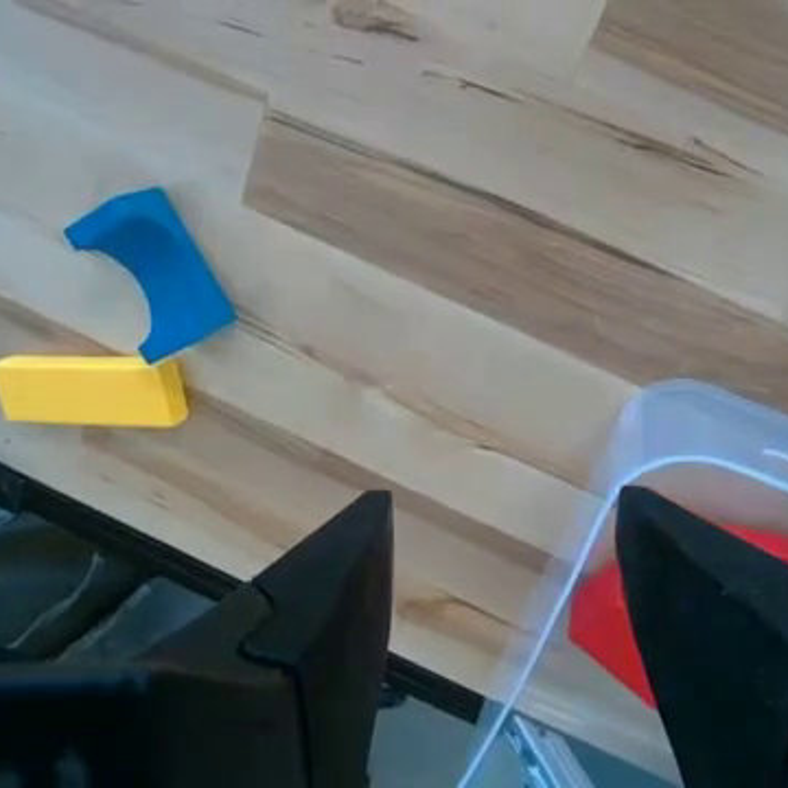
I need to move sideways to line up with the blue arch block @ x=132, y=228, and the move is 5.1 in to the left.
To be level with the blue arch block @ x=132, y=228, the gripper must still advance 7.1 in.
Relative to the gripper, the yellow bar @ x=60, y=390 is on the left.
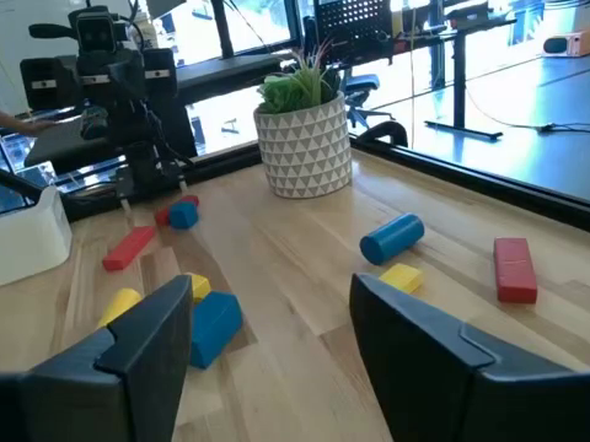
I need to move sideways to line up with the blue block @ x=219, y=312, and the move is 1.0 in to the left.
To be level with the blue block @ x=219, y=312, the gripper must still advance 7.5 in.
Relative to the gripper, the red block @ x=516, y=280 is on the right.
